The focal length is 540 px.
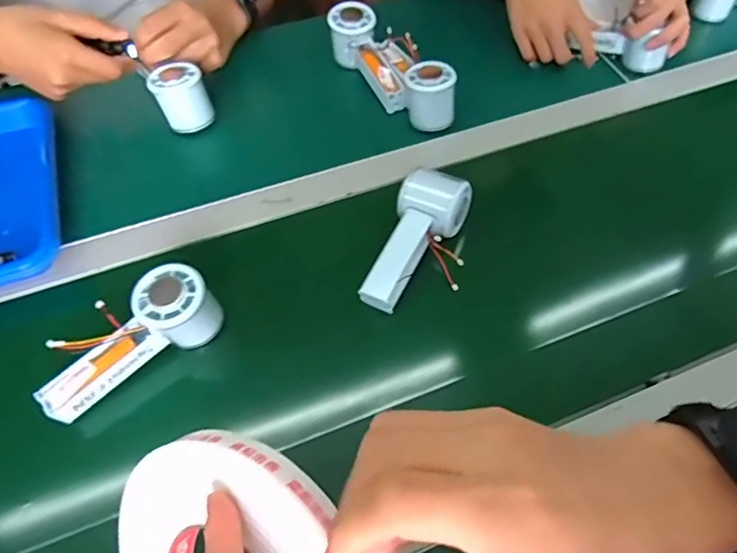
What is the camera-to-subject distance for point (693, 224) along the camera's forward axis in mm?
1278

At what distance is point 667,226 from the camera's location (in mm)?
1300

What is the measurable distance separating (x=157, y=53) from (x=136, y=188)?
158 mm

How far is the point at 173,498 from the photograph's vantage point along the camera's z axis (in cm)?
27.0

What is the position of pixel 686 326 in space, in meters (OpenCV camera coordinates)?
(0.788, 0.123, 1.273)

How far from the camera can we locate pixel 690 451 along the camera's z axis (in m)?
0.22

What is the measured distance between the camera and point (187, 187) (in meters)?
0.70

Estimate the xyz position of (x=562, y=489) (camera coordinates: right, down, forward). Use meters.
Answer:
(0.069, 0.075, 0.186)

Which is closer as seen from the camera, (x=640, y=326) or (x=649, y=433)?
(x=649, y=433)

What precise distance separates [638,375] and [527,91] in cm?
89.4

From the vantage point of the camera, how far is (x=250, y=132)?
72.5 centimetres

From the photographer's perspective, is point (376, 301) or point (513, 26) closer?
point (376, 301)

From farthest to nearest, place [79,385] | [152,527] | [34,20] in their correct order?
[34,20], [79,385], [152,527]

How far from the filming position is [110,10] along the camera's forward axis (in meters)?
0.86

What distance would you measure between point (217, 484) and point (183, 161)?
536 mm

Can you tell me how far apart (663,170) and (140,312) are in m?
1.23

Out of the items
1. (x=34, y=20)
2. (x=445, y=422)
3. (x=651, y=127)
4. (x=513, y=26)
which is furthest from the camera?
(x=651, y=127)

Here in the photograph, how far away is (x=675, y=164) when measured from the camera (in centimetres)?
123.6

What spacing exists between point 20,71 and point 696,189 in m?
1.31

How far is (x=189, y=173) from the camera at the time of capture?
2.319 feet

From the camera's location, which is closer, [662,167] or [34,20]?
[34,20]

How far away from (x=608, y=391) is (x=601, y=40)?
36.41 inches

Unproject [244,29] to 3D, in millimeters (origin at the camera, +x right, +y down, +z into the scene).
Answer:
(-158, -321, 727)
